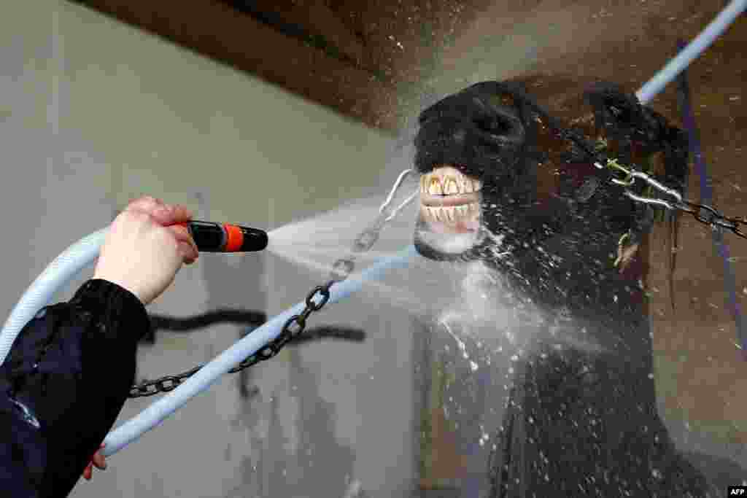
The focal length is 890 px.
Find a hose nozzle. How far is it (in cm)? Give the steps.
Location: (225, 237)
Opposite edges: (180, 224), (267, 242)
Apparent span = sqrt((267 - 180)**2 + (242 - 224)**2) = 89 px
Actual span ~ 11.0 cm
Depth = focal length * actual span / apparent span = 890 * 11.0 / 89 = 110.0 cm
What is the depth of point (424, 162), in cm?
119.4
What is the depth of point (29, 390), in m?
0.855
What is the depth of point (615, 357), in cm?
123.7
